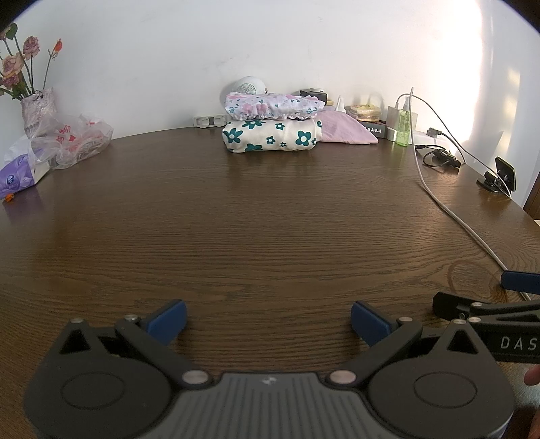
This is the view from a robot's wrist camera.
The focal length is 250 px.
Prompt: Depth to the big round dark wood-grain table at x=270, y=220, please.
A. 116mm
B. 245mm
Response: B

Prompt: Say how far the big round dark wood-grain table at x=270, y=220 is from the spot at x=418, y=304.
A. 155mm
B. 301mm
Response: A

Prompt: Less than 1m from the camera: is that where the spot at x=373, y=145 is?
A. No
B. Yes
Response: B

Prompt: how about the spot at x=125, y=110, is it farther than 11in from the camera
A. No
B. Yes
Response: B

